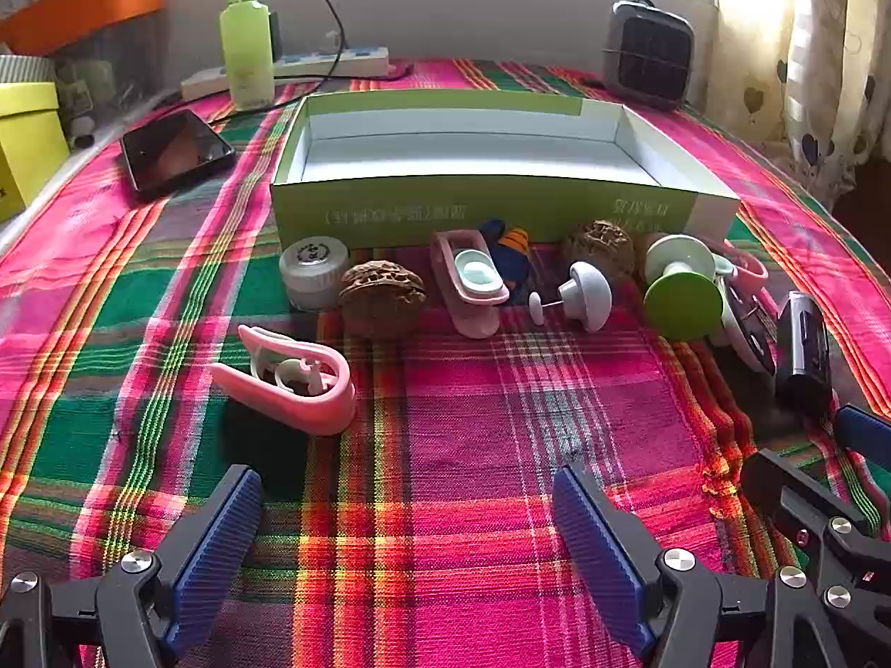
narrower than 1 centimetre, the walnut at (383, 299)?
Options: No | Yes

No

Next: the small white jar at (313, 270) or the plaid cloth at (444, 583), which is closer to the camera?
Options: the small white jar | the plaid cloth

the plaid cloth

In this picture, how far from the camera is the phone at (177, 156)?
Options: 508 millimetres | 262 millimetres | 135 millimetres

262 millimetres

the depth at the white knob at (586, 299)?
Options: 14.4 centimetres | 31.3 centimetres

14.4 centimetres

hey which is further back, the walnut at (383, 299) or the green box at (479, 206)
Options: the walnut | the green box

the green box

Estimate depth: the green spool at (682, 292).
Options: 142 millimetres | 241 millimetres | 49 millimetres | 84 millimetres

142 millimetres

